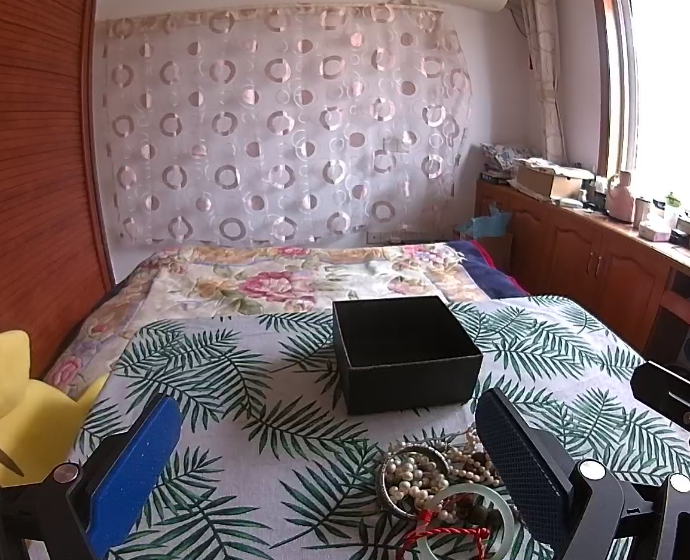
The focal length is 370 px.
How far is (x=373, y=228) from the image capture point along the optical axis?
2.316 metres

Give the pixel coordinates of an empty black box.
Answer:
(405, 354)

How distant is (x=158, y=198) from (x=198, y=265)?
3.143ft

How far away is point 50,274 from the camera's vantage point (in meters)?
0.818

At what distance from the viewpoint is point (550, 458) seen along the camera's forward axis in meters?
0.070

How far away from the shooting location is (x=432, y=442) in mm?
292

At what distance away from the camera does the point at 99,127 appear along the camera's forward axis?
1.734 meters

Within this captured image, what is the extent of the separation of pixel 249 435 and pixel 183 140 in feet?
6.732

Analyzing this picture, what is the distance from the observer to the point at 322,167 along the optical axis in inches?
83.35

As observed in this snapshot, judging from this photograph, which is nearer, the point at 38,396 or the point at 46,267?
the point at 38,396

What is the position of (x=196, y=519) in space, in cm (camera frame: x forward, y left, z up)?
(21.1, 10.7, -17.5)

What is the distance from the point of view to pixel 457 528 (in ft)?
0.651

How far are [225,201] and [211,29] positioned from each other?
107.3cm

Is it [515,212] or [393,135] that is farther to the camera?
[393,135]

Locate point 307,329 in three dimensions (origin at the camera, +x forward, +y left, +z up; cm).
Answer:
(46.6, 4.8, -6.3)

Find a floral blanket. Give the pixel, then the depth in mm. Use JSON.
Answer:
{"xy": [294, 278], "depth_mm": 1336}

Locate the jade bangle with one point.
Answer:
[467,533]

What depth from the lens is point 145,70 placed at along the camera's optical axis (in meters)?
1.676

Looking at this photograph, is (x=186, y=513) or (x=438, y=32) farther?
(x=438, y=32)

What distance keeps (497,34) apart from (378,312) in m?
2.478

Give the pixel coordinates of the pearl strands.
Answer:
[420, 473]
